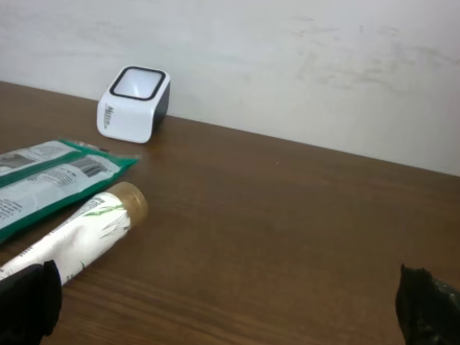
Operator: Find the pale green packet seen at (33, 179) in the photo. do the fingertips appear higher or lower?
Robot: The fingertips are lower in the photo.
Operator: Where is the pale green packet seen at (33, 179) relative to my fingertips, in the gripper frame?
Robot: You'd move 0.182 m left, 0.079 m down and 0.217 m forward.
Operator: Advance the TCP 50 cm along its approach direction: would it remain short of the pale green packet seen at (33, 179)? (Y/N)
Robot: N
